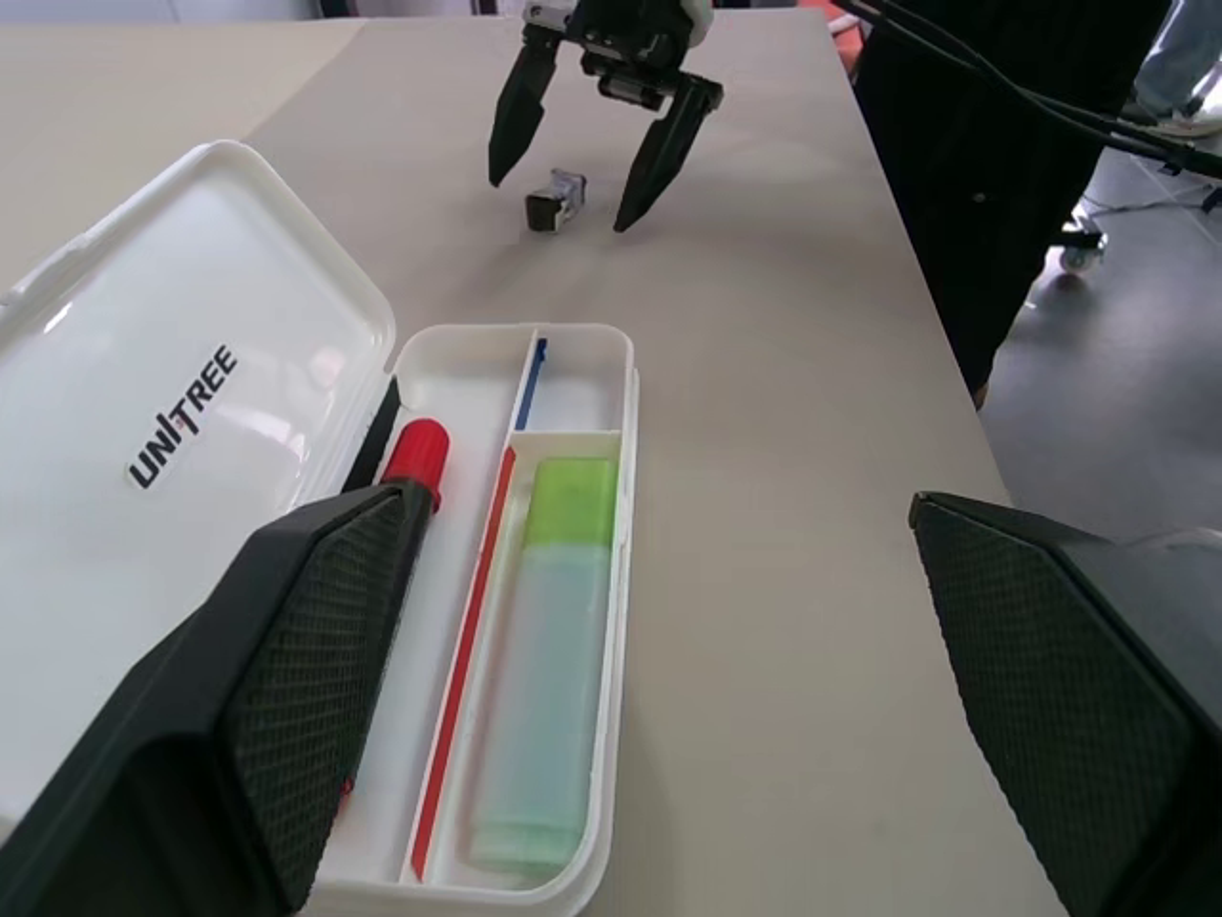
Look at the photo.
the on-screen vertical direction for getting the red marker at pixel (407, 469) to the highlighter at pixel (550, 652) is down
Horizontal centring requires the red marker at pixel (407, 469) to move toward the right.
